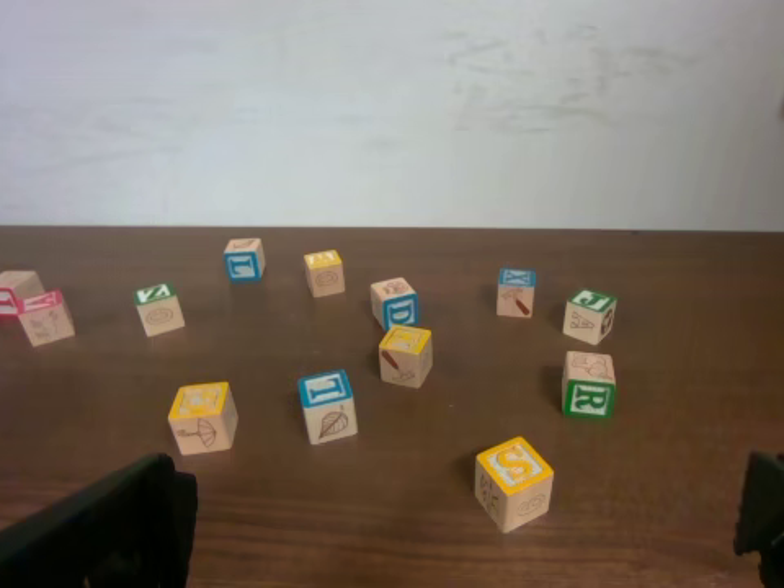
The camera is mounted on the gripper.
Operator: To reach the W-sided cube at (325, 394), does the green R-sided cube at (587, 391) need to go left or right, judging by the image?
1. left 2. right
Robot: 1
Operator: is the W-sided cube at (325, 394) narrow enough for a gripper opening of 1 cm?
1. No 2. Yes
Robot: 1
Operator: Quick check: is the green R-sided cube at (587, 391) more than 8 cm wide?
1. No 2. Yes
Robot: 1
